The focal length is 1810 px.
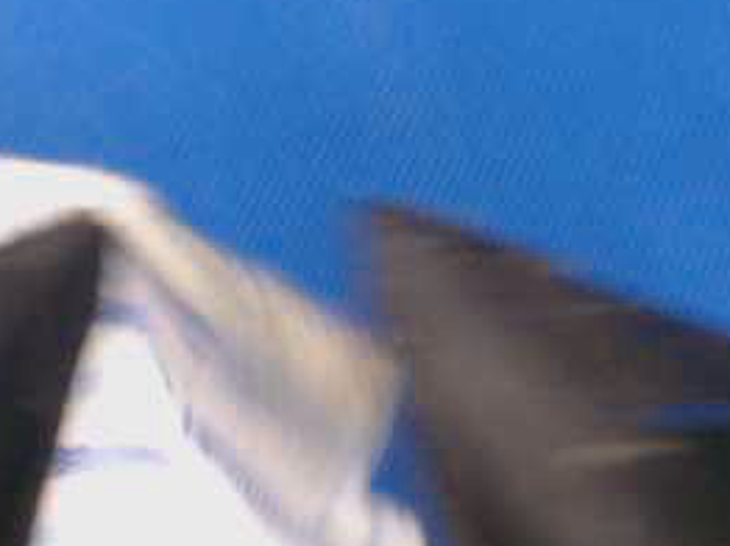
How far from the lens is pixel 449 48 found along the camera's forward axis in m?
0.269

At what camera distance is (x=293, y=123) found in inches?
10.36

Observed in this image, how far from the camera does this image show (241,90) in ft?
0.863

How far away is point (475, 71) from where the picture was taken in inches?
10.59

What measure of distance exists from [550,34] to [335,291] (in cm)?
5.2

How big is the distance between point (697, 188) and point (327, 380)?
0.063 meters

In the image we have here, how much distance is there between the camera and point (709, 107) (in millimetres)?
273

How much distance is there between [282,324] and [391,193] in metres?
0.026

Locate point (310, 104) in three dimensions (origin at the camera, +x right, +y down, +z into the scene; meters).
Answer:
(-0.008, -0.025, 0.264)

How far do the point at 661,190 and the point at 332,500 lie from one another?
0.067 meters

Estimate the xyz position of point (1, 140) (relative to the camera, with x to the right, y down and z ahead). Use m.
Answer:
(-0.052, -0.019, 0.256)

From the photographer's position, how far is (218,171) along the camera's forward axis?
0.852 ft

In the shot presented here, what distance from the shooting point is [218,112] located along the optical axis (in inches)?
10.30

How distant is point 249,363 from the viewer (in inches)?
9.87

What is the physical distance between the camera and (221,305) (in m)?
0.252

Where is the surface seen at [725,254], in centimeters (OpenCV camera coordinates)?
(5.3, -0.3, 26.8)

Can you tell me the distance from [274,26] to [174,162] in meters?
0.026

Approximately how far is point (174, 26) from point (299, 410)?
60mm
